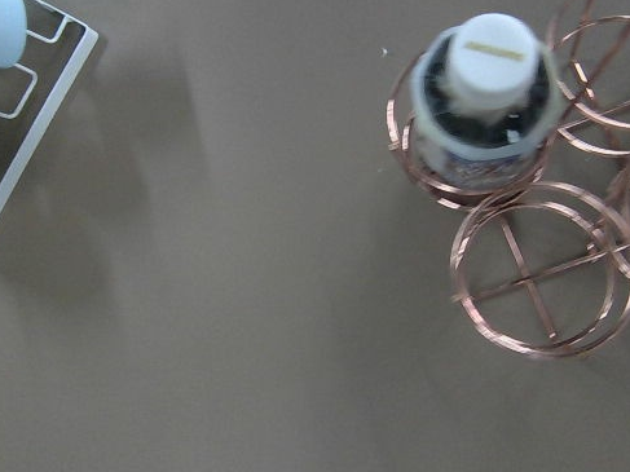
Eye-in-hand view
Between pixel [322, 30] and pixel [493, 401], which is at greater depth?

Pixel [322, 30]

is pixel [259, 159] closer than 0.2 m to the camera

No

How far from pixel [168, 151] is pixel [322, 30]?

0.153 m

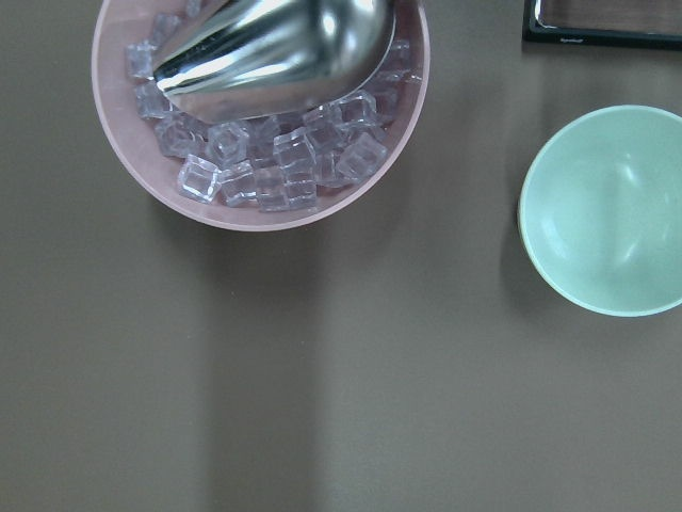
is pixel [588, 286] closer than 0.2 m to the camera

No

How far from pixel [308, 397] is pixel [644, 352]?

0.257 m

